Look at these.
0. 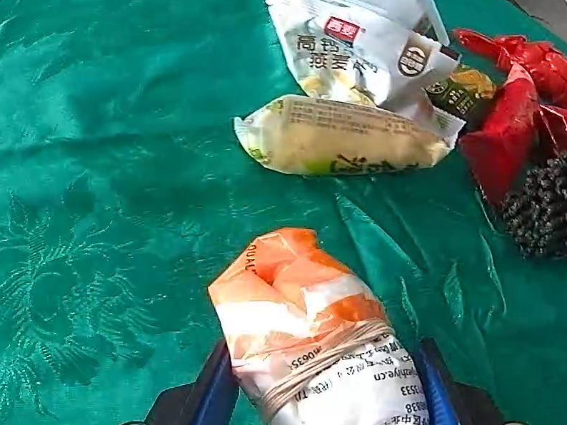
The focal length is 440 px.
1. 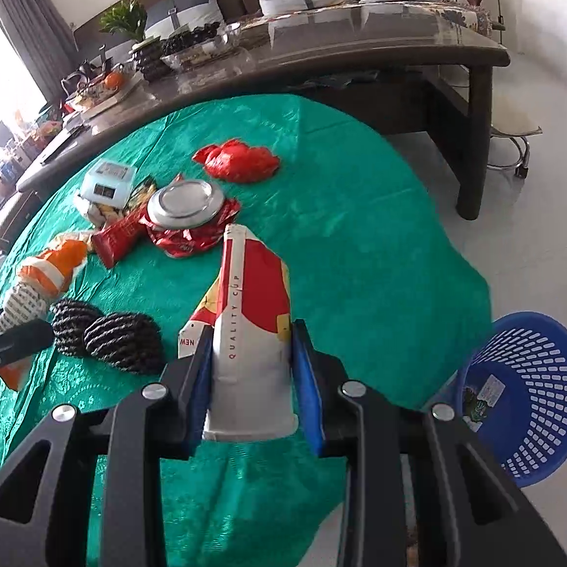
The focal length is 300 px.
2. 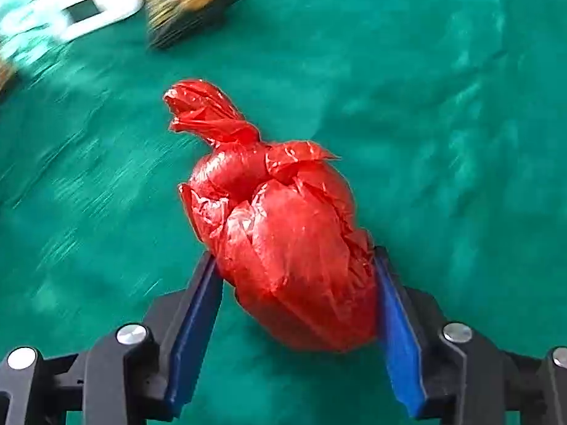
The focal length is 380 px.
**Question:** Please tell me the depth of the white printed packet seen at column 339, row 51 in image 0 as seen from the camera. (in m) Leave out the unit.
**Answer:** 0.189

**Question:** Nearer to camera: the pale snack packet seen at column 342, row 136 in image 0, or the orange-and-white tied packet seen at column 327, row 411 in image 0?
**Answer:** orange-and-white tied packet

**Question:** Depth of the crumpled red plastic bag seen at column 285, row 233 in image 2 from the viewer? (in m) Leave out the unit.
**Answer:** 0.098

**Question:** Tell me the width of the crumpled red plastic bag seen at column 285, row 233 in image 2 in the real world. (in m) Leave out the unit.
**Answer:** 0.046

